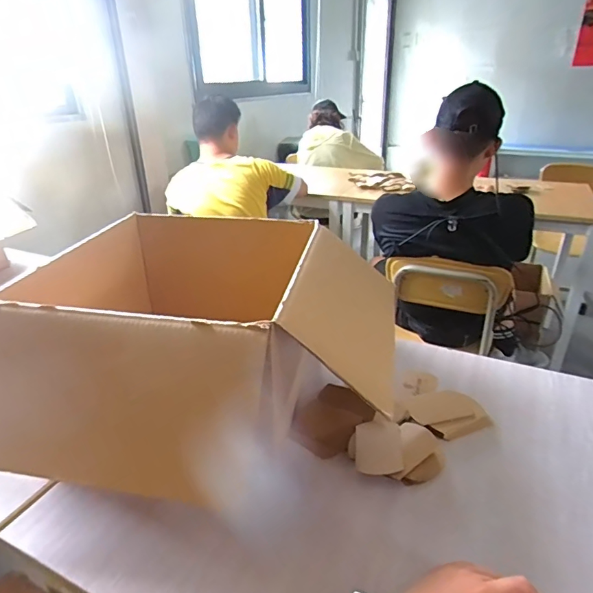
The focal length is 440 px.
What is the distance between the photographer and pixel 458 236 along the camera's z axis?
1179 millimetres

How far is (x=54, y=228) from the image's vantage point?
176.2cm

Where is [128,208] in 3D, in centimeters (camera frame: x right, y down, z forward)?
(-77.4, -40.3, 202.7)

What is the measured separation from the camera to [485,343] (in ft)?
4.50

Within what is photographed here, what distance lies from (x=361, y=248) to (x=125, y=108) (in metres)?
1.33

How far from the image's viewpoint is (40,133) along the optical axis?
165.3 centimetres

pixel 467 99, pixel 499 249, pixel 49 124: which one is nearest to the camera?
pixel 467 99

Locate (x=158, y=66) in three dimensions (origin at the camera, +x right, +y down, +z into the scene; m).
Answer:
(-0.688, -1.141, 2.185)

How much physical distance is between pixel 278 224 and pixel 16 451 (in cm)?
52.5

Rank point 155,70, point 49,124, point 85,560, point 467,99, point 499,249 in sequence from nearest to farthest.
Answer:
point 85,560
point 467,99
point 499,249
point 49,124
point 155,70

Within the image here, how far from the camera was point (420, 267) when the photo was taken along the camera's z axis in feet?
4.09

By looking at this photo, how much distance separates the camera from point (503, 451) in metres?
0.58

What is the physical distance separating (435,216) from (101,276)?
827 millimetres

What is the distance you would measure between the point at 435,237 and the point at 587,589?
0.90 m

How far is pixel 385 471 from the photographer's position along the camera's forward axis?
1.806ft

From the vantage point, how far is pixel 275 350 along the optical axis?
0.52 m

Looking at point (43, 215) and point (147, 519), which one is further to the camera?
point (43, 215)

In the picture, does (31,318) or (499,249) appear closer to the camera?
(31,318)

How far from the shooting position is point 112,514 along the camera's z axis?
0.52 m

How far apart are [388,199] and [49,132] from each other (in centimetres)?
132.2

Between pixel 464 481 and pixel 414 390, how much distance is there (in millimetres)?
187

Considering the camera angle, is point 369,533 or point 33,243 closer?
point 369,533

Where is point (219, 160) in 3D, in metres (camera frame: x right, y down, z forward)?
(-0.297, -0.529, 1.709)
